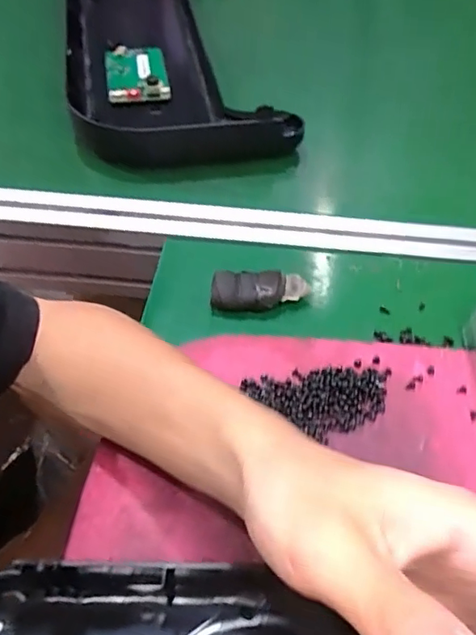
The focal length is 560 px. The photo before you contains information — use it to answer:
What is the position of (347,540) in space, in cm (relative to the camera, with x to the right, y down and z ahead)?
(3.1, 6.2, 15.1)

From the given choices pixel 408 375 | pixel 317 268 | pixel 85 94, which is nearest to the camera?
pixel 408 375

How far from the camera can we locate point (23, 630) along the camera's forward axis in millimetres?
254

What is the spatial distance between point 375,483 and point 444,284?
0.955 ft

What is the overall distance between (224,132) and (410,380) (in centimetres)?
29.3

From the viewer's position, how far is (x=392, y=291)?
427mm

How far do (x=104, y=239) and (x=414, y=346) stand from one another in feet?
0.890

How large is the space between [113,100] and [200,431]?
1.538 feet

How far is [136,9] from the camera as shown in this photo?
0.755m

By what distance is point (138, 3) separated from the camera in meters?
0.756

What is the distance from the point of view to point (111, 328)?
32.9 centimetres

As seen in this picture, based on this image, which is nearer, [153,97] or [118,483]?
[118,483]

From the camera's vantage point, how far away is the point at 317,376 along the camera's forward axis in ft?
1.188

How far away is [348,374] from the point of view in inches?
14.28

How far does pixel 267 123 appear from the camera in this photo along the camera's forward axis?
0.517 metres

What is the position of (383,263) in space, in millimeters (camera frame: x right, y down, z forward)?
(116, -42, 448)

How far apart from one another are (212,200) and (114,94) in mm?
183

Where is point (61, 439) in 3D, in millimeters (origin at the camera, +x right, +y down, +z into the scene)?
(-317, 221, 1018)

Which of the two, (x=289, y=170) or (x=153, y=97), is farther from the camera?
(x=153, y=97)

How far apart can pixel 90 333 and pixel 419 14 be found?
0.931 metres

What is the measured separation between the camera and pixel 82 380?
0.307 m

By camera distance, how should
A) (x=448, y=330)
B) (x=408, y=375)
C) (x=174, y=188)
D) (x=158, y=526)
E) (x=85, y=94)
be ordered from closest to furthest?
(x=158, y=526) → (x=408, y=375) → (x=448, y=330) → (x=174, y=188) → (x=85, y=94)

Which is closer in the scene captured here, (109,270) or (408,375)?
(408,375)
